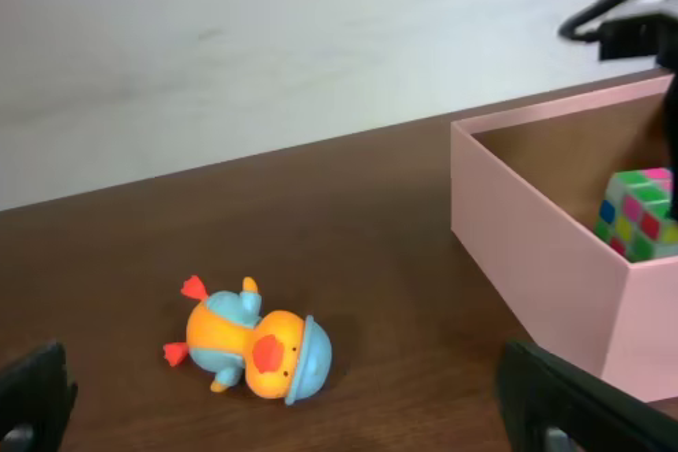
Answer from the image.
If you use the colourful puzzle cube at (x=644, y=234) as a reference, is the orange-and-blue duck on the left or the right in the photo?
left

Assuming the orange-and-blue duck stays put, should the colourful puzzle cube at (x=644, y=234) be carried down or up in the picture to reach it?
down

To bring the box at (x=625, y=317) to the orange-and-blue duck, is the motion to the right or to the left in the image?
left

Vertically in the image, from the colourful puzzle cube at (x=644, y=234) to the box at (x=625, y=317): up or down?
down

